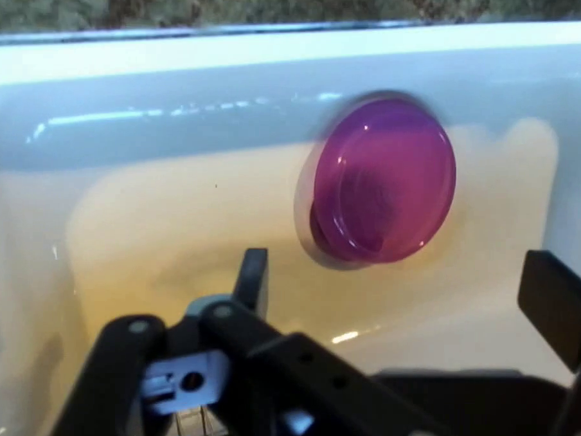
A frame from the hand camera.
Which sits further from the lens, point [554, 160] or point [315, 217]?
Point [554, 160].

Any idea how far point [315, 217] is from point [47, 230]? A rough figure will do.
~26 cm.

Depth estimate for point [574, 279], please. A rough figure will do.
~13 cm.

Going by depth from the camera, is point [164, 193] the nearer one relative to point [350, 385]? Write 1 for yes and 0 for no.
0

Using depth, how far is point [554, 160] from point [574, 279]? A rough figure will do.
~56 cm.

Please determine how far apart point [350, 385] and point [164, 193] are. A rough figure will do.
~39 cm.

